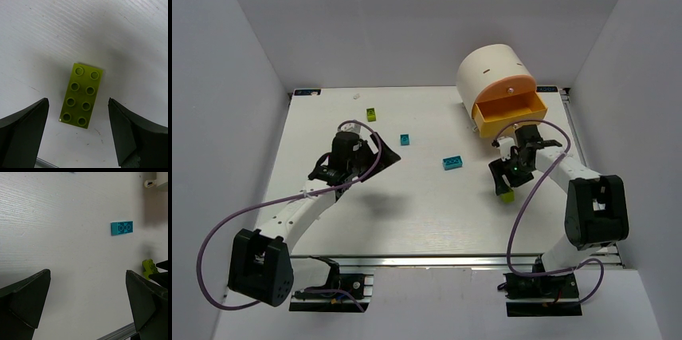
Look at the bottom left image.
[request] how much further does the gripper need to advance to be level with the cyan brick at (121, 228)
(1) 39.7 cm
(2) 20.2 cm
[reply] 2
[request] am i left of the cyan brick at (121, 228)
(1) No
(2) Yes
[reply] 2
